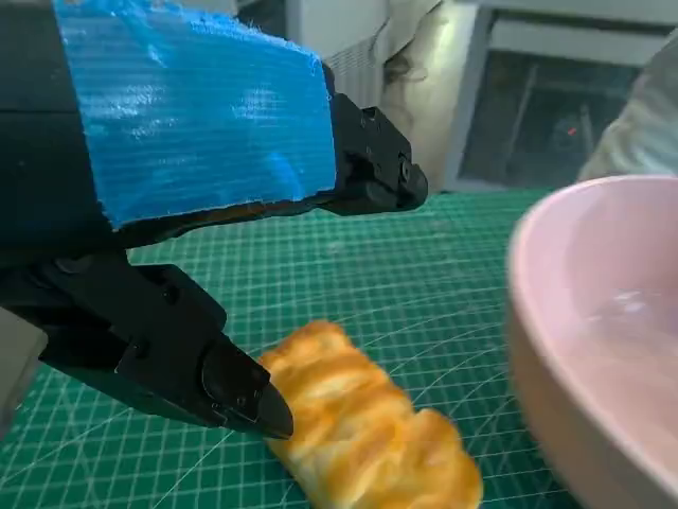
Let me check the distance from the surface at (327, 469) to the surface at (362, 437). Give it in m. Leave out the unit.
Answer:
0.017
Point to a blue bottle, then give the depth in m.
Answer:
not in view
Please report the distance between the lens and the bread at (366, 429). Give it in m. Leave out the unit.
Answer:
0.161
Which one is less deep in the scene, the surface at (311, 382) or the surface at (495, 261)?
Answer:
surface at (311, 382)
